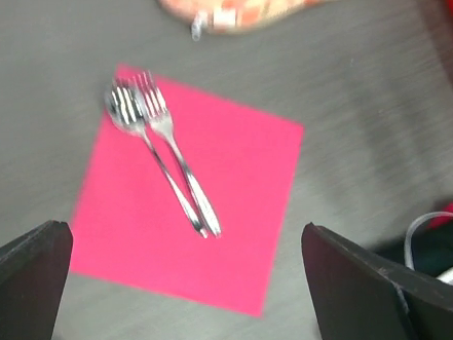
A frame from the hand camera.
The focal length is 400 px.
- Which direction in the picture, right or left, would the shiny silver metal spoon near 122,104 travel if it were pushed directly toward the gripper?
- right
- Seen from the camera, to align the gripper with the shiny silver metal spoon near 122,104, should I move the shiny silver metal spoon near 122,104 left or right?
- right
